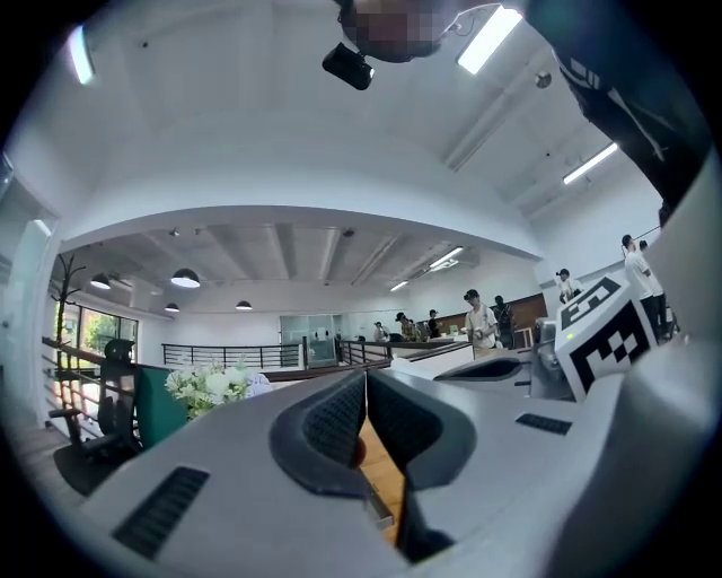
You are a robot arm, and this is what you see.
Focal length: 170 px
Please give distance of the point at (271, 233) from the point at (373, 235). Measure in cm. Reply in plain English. The Euclidean distance from the point at (271, 233) to the point at (373, 235) measures 209.8 cm.
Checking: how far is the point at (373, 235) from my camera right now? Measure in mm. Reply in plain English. Along the camera's viewing axis, the point at (373, 235) is 3498 mm out.
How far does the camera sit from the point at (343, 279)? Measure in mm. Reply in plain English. The point at (343, 279) lies at roughly 4939 mm from the camera.
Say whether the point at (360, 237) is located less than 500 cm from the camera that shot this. yes
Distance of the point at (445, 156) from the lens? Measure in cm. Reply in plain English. The camera sees the point at (445, 156) at a depth of 186.6 cm.
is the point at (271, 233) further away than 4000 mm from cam no
